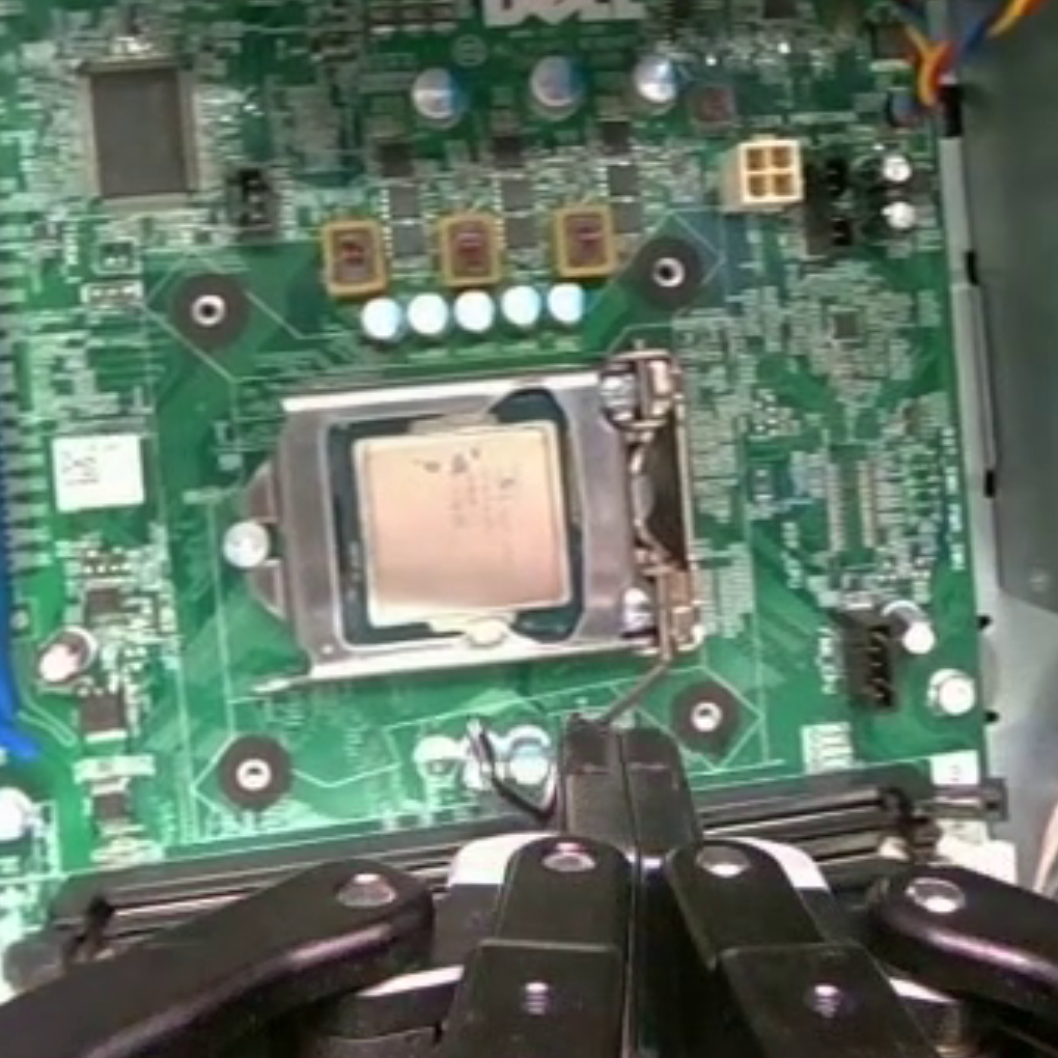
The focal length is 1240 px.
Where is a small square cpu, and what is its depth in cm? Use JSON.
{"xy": [462, 521], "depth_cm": 19.7}
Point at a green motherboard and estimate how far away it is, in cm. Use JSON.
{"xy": [194, 23], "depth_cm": 19.7}
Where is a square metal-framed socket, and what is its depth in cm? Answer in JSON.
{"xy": [318, 434], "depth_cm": 19.7}
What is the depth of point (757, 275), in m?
0.209
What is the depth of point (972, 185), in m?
0.221
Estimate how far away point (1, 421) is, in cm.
19.4
